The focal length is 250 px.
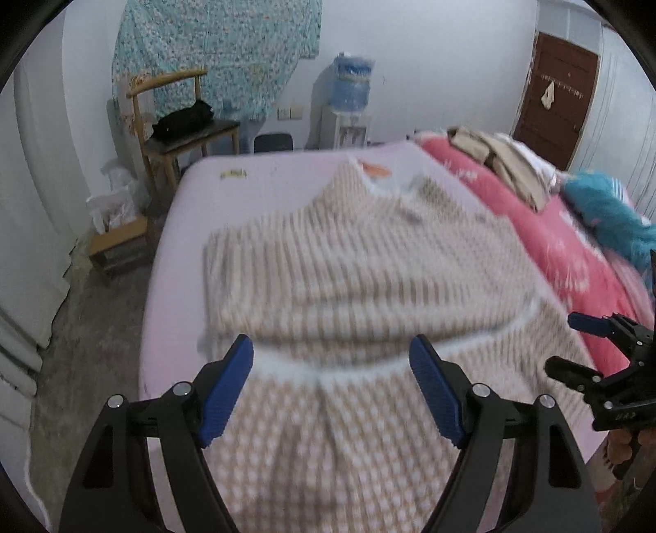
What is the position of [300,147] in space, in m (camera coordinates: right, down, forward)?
(-0.197, -0.933, 1.662)

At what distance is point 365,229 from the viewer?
297 millimetres

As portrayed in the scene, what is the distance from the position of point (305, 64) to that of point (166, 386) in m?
1.777

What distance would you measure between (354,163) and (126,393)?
0.879 metres

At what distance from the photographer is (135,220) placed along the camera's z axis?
77.6 centimetres

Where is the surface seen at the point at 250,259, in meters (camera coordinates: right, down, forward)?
(-0.078, -0.016, 0.246)

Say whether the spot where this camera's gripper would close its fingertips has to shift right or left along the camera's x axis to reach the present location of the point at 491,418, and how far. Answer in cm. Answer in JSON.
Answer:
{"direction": "right", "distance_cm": 5.0}

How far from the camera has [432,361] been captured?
0.292ft

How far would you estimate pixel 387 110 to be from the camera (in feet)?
4.906

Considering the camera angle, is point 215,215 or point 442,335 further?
point 215,215

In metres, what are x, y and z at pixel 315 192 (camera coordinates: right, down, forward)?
(-0.022, -0.141, 0.415)

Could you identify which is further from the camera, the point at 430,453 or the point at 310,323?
the point at 310,323

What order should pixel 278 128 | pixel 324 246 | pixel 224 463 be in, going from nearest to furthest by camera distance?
pixel 224 463
pixel 324 246
pixel 278 128

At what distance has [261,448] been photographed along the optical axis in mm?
149

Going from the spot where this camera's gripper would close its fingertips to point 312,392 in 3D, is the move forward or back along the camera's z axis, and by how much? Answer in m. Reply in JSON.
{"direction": "forward", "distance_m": 0.052}

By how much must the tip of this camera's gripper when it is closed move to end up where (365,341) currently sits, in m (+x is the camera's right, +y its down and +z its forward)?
(0.033, 0.023, 0.082)

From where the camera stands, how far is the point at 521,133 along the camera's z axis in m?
1.827

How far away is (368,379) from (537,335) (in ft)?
0.705

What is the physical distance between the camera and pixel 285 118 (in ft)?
4.804

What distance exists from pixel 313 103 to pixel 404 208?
1.537m

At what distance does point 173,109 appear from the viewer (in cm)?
109.9

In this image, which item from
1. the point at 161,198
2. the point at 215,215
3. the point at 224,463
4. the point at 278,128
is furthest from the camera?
the point at 278,128

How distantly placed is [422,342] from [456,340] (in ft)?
0.453

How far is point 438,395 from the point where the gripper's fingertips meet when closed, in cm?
6.7

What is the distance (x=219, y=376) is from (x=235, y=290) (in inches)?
5.90

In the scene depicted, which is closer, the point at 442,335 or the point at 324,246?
the point at 442,335

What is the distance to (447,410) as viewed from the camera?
2.69 inches
